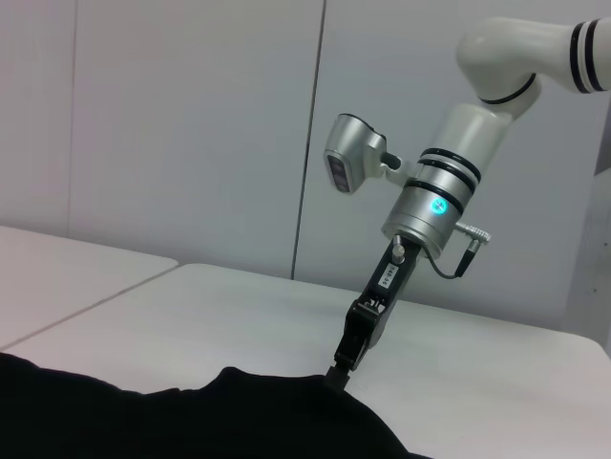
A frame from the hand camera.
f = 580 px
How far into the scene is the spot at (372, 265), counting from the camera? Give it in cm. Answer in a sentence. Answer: The spot at (372, 265) appears at a camera distance of 88 cm.
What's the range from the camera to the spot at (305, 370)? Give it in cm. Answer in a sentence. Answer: The spot at (305, 370) sits 57 cm from the camera.
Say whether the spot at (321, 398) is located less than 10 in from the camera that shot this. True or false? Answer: false
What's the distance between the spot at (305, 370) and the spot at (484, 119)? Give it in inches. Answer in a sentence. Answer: Measured in 3D, the distance from the spot at (305, 370) to the spot at (484, 119) is 11 in.
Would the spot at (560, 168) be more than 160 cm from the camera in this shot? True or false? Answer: false
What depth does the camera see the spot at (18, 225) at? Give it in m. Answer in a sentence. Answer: Seen from the camera, the spot at (18, 225) lies at a depth of 1.00 m.
